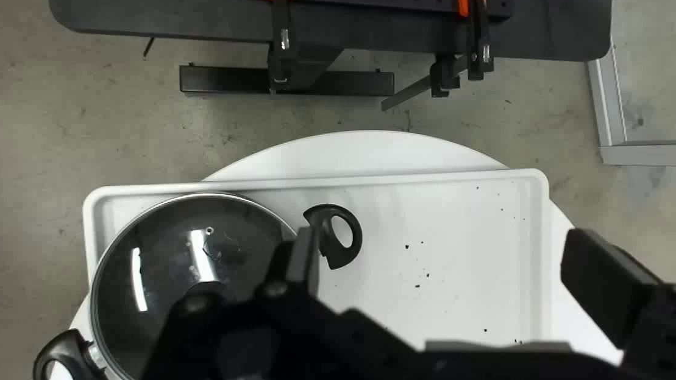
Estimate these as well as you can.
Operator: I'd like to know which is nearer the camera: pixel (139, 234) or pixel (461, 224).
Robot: Closer: pixel (139, 234)
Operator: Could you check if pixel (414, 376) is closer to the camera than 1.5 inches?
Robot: No.
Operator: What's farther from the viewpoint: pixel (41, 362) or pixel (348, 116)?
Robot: The farther one is pixel (348, 116).
